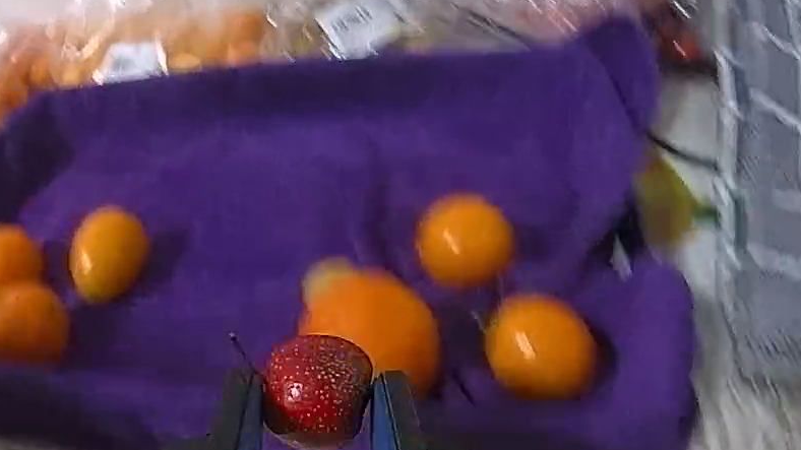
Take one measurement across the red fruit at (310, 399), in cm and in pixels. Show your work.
Real span: about 2.3 cm
Opposite edges: (299, 448), (326, 335)
Span in pixels = sqrt((326 - 299)^2 + (448 - 335)^2) = 116 px
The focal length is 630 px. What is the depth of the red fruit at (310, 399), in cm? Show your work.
Distance = focal length * real span / span in pixels = 630 * 2.3 / 116 = 12.5 cm
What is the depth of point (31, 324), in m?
0.225
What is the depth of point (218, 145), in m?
0.339
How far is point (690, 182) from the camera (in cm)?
24.8
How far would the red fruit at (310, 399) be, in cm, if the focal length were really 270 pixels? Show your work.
Distance = focal length * real span / span in pixels = 270 * 2.3 / 116 = 5.4 cm
